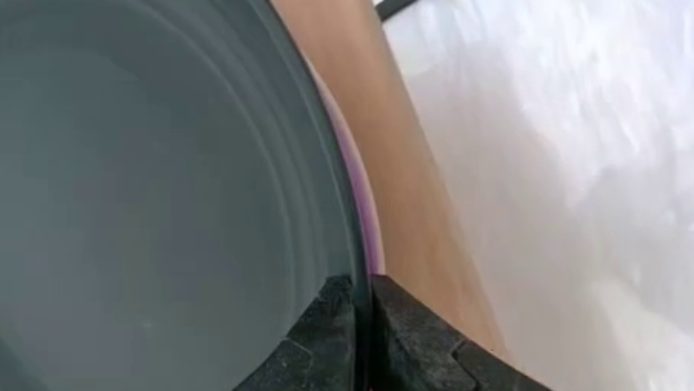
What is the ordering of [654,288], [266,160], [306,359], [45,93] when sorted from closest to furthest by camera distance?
[306,359] → [266,160] → [45,93] → [654,288]

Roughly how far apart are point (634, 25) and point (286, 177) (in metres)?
0.207

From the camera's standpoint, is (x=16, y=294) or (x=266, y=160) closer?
(x=266, y=160)

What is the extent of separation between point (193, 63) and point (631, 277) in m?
0.226

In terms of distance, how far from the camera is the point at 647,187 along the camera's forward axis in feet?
0.788

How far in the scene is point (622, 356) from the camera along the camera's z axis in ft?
0.811

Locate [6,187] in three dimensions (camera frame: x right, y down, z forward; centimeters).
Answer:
(-10.9, -0.3, 15.3)

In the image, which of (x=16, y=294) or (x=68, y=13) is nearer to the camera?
(x=68, y=13)

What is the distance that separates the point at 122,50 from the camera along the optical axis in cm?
12.7

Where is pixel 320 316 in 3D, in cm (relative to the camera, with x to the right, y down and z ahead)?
(-0.4, 2.0, 8.0)

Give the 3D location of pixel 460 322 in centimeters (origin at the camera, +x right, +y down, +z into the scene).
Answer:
(3.0, 3.4, 13.3)

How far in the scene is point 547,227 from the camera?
26.1 centimetres

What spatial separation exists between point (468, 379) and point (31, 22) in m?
0.146

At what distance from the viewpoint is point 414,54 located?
11.35 inches

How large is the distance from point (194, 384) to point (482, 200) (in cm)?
18.8

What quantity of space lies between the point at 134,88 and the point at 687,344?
0.845ft

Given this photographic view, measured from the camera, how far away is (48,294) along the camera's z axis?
0.153 m

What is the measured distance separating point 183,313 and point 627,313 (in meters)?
0.214

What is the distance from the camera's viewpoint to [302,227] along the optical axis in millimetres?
117

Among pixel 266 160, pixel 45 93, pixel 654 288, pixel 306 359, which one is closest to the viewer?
pixel 306 359

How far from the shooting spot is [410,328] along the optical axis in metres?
0.076

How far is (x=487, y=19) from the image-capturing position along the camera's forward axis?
27.0cm
